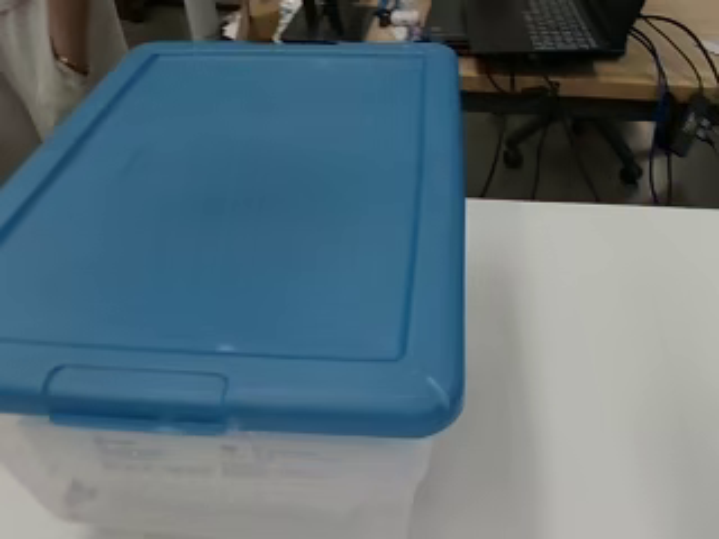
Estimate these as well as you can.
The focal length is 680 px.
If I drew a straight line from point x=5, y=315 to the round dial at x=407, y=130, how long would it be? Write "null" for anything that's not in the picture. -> null
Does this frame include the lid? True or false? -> true
